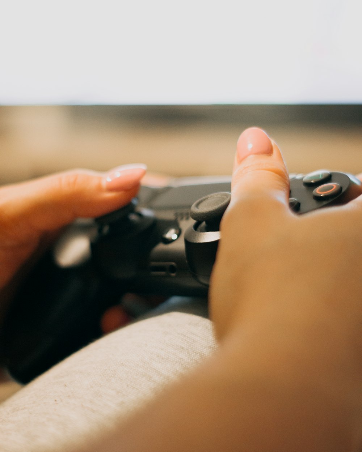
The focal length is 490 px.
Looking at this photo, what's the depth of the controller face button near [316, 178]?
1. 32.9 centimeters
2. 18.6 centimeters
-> 2
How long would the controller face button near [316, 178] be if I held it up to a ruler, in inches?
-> 0.4 inches.
